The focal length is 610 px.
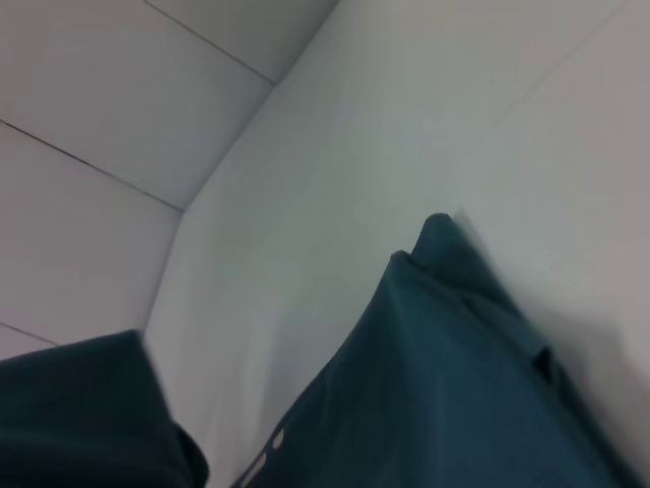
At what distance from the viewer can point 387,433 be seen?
1.183 feet

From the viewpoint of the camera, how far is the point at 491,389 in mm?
291

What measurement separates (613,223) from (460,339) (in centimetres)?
9.3

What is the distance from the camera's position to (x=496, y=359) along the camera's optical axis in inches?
11.61

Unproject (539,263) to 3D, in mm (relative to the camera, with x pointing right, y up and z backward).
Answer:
(106, -9, -315)

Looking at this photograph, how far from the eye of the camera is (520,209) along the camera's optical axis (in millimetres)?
347

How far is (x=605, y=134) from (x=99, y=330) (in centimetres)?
95.1

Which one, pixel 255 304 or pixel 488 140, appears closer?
pixel 488 140

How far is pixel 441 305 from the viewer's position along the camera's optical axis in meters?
0.348

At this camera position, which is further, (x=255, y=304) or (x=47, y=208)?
(x=47, y=208)

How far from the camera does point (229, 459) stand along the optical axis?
0.540m

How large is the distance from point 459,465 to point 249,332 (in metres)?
0.381

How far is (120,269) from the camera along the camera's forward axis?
115.7cm

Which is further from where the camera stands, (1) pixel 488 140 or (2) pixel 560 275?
(1) pixel 488 140

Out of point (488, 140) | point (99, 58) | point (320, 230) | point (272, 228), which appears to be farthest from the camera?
point (99, 58)

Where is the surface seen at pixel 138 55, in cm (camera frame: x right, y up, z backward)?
(-31.9, 31.5, -102.6)

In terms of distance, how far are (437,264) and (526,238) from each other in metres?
0.063

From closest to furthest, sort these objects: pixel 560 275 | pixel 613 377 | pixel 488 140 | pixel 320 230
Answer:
pixel 613 377 → pixel 560 275 → pixel 488 140 → pixel 320 230

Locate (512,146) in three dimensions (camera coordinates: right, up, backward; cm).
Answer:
(11.2, 6.1, -38.2)

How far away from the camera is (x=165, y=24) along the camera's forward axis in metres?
0.986

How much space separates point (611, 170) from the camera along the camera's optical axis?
0.302 meters

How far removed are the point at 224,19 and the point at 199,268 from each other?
0.394 meters

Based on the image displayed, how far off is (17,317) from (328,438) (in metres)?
0.784
